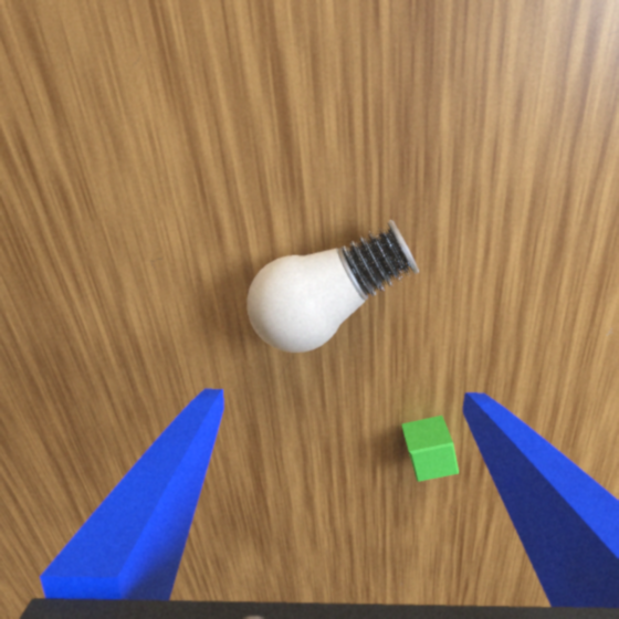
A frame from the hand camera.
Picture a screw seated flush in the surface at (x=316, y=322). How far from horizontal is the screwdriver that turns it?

about 64 deg

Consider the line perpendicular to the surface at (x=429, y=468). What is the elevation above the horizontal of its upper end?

about 90 deg

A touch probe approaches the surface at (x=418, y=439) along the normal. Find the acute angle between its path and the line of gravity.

about 90 deg

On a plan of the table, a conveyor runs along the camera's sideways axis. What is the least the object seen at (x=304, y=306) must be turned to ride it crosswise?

about 59 deg

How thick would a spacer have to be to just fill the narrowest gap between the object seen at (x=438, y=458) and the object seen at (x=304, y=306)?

about 84 millimeters

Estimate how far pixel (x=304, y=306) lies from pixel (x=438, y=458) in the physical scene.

about 123 millimeters

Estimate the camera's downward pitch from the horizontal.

about 63 deg

